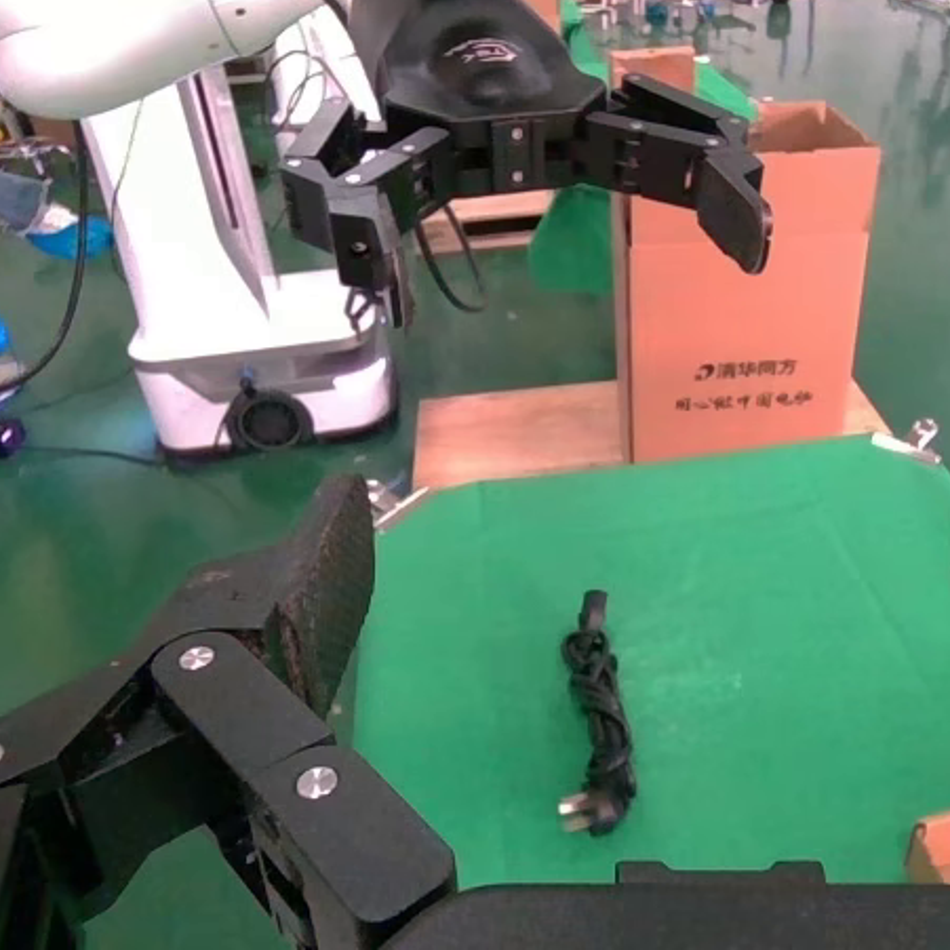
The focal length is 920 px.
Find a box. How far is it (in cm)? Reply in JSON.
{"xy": [734, 338], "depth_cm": 152.6}
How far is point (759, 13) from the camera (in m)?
5.036
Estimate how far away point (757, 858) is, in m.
0.603
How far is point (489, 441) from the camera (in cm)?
207.3
